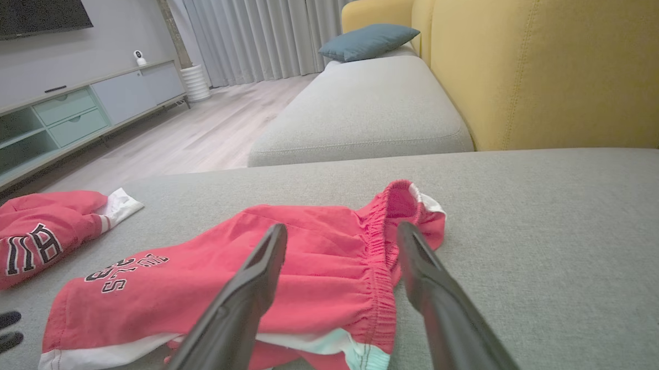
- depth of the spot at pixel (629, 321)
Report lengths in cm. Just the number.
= 16.6
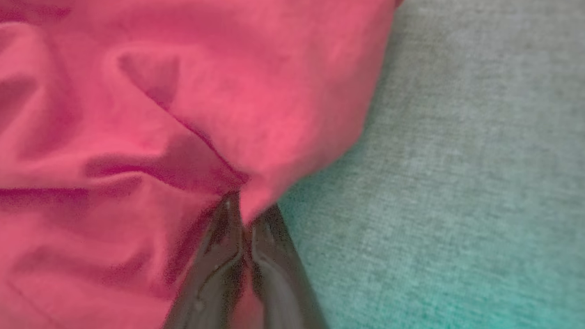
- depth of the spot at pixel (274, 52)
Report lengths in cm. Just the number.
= 8.0
